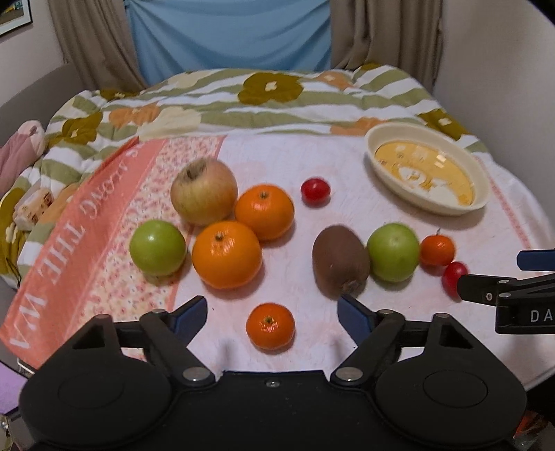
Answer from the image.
viewer distance to the red tomato at (452,276)	208mm.
the green apple at (393,252) depth from viewpoint	205mm.
deeper object, the yellow apple at (204,191) vs the small orange at (271,326)	The yellow apple.
front-most of the cream bowl at (375,139), the surface at (301,78)	The cream bowl at (375,139).
Euclidean distance the pink cloth at (278,156) to the red tomato at (452,276)	278mm.
